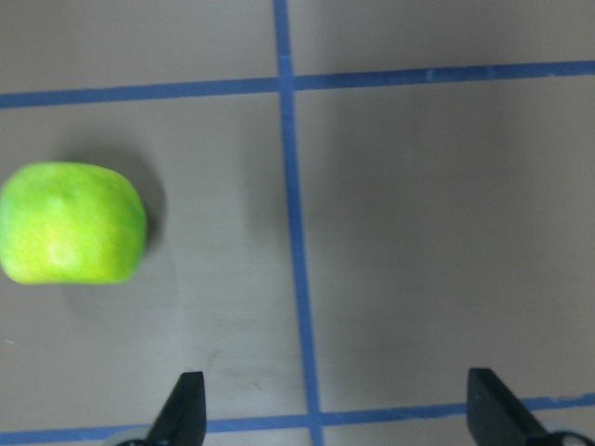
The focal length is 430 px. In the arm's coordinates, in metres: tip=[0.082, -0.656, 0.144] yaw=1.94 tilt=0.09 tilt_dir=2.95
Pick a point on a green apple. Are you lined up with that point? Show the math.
Green apple: at (72, 217)
Going straight down, the gripper lands at: (309, 298)
Offset right in the picture ≈ -0.129 m
Offset up in the picture ≈ 0.062 m
Picture right, in the arm's axes = (cos(yaw), sin(yaw)) = (cos(1.94), sin(1.94)) = (-0.361, 0.933)
Picture up, in the arm's axes = (-sin(yaw), cos(yaw)) = (-0.933, -0.361)
Move = offset right × picture right + offset up × picture up = -0.129 × (-0.361, 0.933) + 0.062 × (-0.933, -0.361) = (-0.011, -0.143) m
New position = tip + move = (0.082, -0.656) + (-0.011, -0.143) = (0.071, -0.799) m
Length of the move = √((-0.011)² + (-0.143)²) = 0.143 m
Lined up (within 0.02 m)? 0.143 ≥ 0.02, so no
